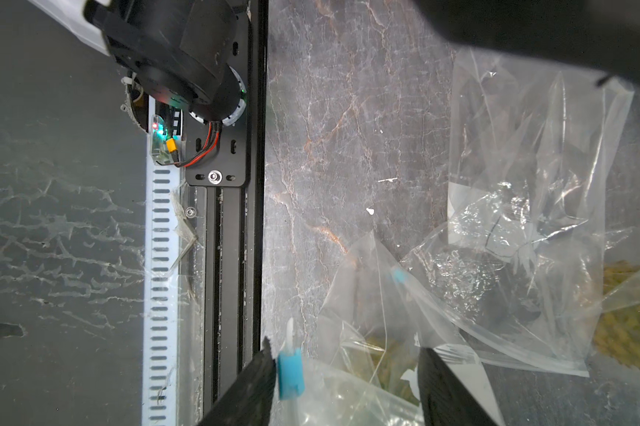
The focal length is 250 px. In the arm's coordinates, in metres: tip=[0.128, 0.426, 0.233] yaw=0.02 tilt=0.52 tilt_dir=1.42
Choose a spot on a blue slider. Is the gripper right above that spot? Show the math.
Blue slider: at (290, 372)
Where the gripper would land: (332, 270)
Error right in the picture ≈ -0.022 m
Error up in the picture ≈ -0.006 m
Picture right, in the arm's axes = (cos(yaw), sin(yaw)) = (cos(0.02), sin(0.02)) = (1.000, 0.020)
Picture up, in the arm's axes = (-sin(yaw), cos(yaw)) = (-0.020, 1.000)
Move = error right × picture right + error up × picture up = -0.022 × (1.000, 0.020) + (-0.006) × (-0.020, 1.000) = (-0.022, -0.006) m
Goal = tip + move = (0.128, 0.426) + (-0.022, -0.006) = (0.106, 0.420) m
Length of the move = √((-0.022)² + (-0.006)²) = 0.023 m
Lined up (within 0.02 m)? 0.023 ≥ 0.02, so no
